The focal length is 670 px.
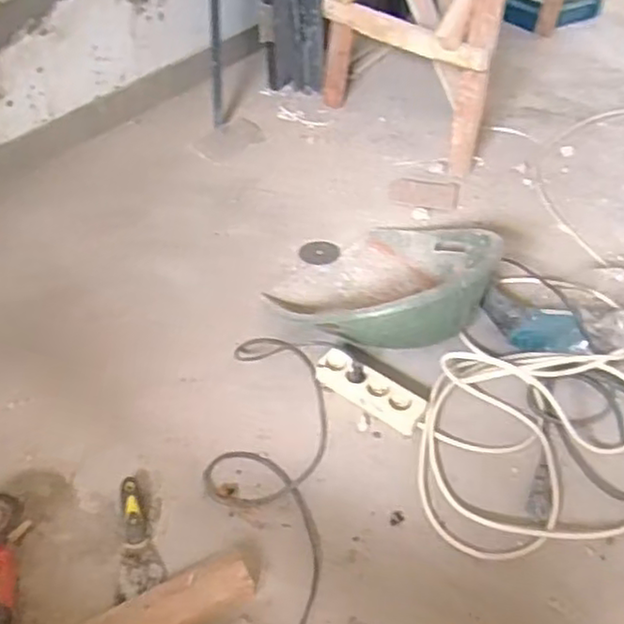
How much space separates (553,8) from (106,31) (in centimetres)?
172.0

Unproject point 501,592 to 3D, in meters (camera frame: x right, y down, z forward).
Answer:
(0.262, 0.388, 0.920)

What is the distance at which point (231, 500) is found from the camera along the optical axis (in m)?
0.995

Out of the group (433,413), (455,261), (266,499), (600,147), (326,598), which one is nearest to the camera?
(326,598)

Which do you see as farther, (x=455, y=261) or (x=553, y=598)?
(x=455, y=261)

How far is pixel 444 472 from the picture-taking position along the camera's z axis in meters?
1.053

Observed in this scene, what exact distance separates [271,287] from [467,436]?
48.8 centimetres

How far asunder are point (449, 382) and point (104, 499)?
0.595 metres

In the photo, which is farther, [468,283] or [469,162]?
[469,162]

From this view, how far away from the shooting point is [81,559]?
0.912 m

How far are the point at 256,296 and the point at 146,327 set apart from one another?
22.3 centimetres

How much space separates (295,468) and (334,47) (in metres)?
1.333

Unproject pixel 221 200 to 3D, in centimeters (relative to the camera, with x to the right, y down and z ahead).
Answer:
(-21.8, -26.8, 159.9)

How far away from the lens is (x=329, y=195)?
5.410ft

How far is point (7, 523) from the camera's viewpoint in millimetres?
881

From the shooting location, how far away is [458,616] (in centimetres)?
88.5

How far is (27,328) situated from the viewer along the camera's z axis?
3.965 ft

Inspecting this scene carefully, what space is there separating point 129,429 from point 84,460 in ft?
0.268

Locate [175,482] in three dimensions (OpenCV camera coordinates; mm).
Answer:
(-208, 259, 1010)

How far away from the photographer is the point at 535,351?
4.055ft

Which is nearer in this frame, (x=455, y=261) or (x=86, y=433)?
(x=86, y=433)

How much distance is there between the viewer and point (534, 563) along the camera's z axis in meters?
0.955

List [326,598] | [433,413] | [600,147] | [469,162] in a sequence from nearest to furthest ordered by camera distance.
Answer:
[326,598] < [433,413] < [469,162] < [600,147]
